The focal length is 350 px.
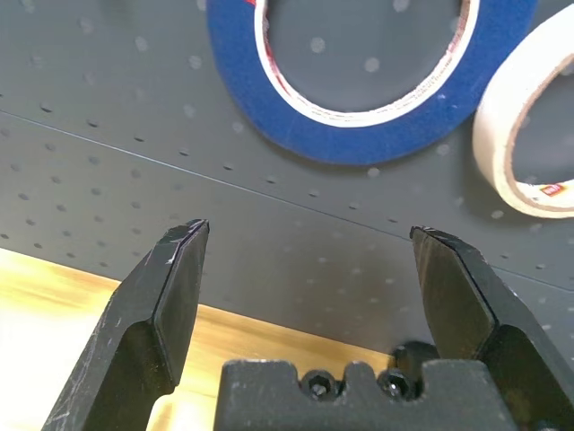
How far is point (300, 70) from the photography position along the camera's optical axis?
15.0 centimetres

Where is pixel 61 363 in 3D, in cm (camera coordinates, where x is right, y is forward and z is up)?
(-14.1, 22.4, -9.6)

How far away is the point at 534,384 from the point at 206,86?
0.525 feet

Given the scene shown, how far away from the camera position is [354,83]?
0.500ft

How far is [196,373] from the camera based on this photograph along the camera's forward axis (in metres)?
0.242

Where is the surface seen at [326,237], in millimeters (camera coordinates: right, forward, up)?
(28, 219, -15)

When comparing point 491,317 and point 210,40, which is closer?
point 491,317

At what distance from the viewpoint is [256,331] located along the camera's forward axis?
0.909ft

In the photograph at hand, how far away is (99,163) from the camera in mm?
204

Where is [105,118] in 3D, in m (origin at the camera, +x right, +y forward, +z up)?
(-0.093, 0.185, 0.050)

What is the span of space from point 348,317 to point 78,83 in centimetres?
22.8

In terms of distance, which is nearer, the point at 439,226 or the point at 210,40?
the point at 210,40

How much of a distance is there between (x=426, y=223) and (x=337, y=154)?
0.238ft

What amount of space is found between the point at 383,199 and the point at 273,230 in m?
0.069

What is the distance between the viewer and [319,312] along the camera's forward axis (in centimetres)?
26.8

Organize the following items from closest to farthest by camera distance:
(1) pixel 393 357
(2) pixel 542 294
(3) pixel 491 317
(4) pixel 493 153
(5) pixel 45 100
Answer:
(3) pixel 491 317 → (4) pixel 493 153 → (5) pixel 45 100 → (2) pixel 542 294 → (1) pixel 393 357

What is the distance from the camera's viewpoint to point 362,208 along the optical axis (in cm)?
20.1

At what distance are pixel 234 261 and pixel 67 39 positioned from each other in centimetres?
15.4

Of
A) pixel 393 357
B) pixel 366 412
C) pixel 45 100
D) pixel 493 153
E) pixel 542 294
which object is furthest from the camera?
pixel 393 357

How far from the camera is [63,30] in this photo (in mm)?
159

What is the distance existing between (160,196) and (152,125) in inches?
1.84

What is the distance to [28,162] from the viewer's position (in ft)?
0.691

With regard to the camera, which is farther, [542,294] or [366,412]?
[542,294]
